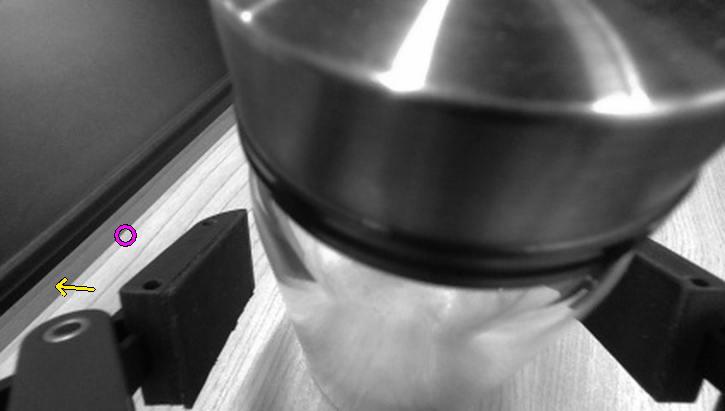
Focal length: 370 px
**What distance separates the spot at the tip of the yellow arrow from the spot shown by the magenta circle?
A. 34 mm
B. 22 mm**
A.

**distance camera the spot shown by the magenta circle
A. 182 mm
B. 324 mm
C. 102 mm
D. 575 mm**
A.

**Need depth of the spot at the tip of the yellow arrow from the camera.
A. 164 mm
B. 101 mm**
A.

